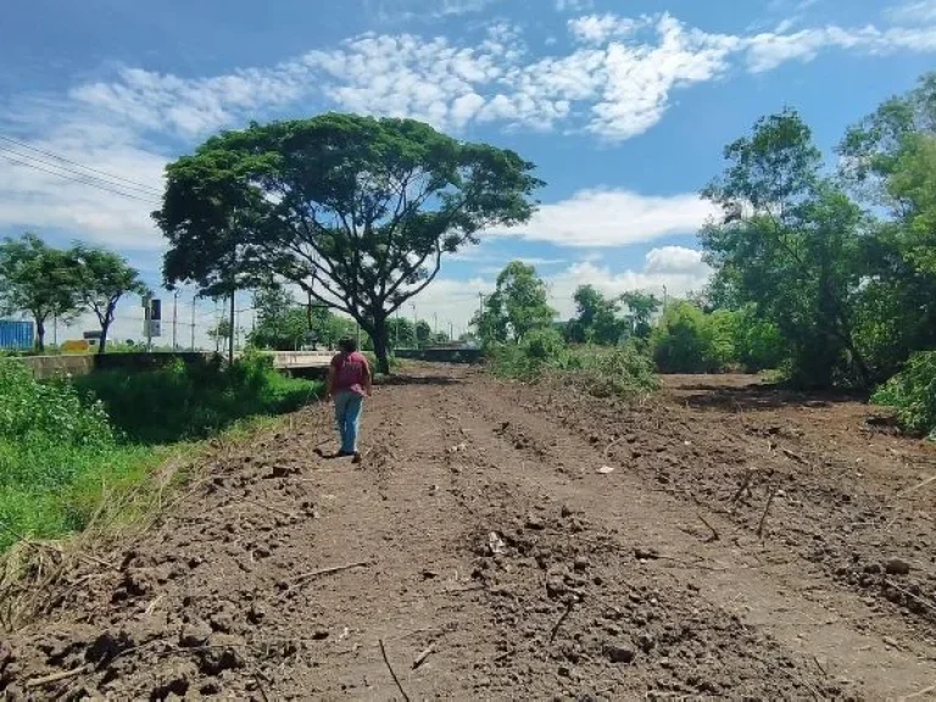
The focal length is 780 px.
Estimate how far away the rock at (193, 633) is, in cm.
434.8
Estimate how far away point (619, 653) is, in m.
3.92
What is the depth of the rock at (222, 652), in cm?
416.0
